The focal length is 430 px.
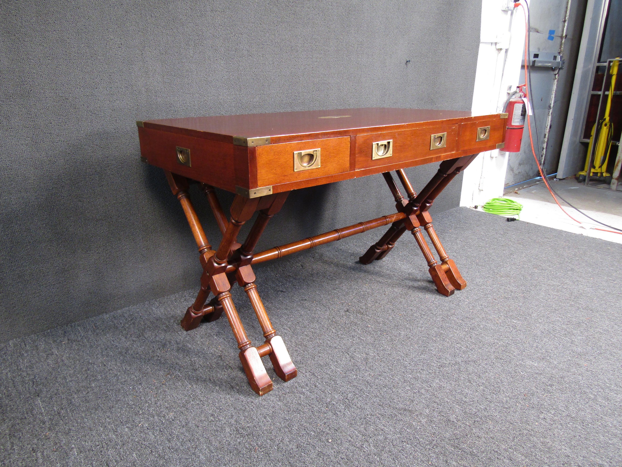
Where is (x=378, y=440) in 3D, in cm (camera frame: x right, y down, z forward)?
(18, 54, 112)

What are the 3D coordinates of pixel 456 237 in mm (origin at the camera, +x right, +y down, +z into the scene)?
(884, 23, 2596)

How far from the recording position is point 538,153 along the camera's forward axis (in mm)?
4125

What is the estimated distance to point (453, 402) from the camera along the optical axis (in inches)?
49.5

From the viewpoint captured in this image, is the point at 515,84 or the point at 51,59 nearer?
the point at 51,59

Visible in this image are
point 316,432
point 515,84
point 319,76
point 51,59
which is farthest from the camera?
point 515,84

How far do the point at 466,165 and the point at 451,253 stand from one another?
0.67 metres

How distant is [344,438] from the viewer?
3.70ft

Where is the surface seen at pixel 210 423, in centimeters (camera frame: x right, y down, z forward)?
(-27, 52, 118)

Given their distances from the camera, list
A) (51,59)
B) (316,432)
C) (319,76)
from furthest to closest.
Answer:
(319,76) > (51,59) > (316,432)

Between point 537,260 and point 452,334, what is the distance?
98 centimetres

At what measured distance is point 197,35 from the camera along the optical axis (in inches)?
65.2

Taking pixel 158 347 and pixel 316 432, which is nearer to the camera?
pixel 316 432

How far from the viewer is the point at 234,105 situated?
184 centimetres

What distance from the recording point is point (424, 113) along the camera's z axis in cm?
172

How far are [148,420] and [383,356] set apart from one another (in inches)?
29.9

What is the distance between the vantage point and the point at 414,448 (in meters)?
1.10

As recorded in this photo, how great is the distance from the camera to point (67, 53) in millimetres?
1410

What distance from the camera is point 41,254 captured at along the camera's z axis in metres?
1.52

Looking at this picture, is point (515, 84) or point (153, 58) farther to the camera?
point (515, 84)

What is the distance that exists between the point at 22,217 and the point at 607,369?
2.03 metres

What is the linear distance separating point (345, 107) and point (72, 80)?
1.28 metres

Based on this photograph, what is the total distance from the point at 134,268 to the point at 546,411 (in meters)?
1.53
